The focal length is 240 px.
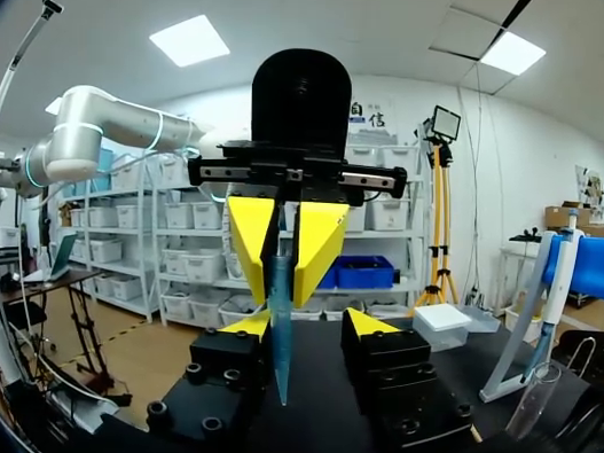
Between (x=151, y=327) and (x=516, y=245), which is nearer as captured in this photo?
(x=516, y=245)

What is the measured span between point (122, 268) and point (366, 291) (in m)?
2.482

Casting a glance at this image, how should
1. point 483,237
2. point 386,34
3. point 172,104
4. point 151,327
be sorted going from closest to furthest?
point 386,34 → point 151,327 → point 483,237 → point 172,104

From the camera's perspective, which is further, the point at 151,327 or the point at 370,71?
the point at 370,71

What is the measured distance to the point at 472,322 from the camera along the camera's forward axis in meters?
0.454

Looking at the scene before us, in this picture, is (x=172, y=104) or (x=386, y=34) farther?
(x=172, y=104)

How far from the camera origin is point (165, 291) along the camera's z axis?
2.087 meters

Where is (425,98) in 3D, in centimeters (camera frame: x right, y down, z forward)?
(134.9, -141.4, 213.4)

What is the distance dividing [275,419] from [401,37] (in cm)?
247.7

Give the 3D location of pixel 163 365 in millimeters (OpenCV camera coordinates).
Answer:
(-1030, 1018, 1347)

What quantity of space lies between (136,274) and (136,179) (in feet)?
3.191

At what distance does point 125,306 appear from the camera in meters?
2.083

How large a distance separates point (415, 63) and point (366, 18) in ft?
2.709

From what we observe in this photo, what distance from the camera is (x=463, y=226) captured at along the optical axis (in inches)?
82.50

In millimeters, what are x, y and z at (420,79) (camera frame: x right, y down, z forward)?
(1324, -1668, 2136)

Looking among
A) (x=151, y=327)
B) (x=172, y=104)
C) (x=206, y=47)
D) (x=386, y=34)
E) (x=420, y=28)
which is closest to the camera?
(x=420, y=28)

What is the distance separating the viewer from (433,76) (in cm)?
200.4

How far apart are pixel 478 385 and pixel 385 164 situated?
1.688 meters

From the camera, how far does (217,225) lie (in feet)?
6.426

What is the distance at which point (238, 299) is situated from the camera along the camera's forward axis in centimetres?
206.1

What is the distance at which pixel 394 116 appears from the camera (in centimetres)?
218.8

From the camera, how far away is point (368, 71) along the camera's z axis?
2153 mm

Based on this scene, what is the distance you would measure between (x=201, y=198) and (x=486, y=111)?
11.390ft
